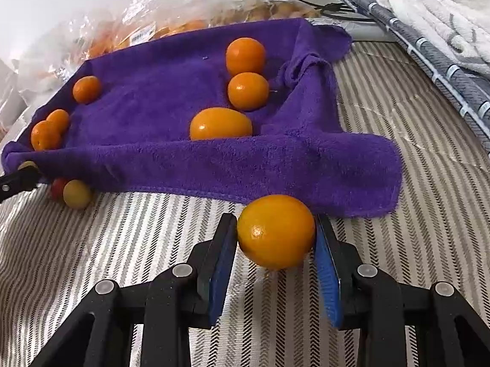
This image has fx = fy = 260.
Would a person facing the camera see the red fruit at (57, 186) to the left of the orange at (275, 228)?
(A) yes
(B) no
Answer: B
If a robot cleared objects in order of distance from the camera, nearest first, would the red fruit at (57, 186) be cleared before the orange at (275, 228)?
(A) no
(B) yes
Answer: A
Compared with the right side of the image, does the left side show more or less of the white towel at (466, 13)?
(A) less
(B) more
Answer: A
If a visual-servo error is the red fruit at (57, 186)'s pixel position minus the orange at (275, 228)'s, does the x part of that error point left or right?
(A) left
(B) right
Answer: A
